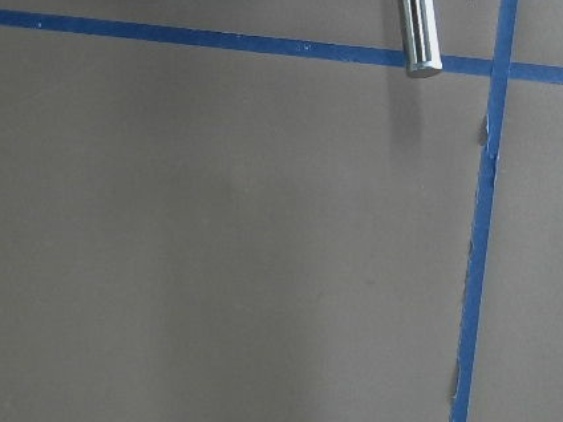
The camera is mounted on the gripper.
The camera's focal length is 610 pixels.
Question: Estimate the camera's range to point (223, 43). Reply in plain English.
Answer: That's 37.8 cm.

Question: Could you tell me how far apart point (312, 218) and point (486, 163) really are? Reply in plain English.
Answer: ~11.1 cm

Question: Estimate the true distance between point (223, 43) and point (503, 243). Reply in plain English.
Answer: 21.1 cm or so.

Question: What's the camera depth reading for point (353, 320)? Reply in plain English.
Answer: Looks like 37.8 cm.

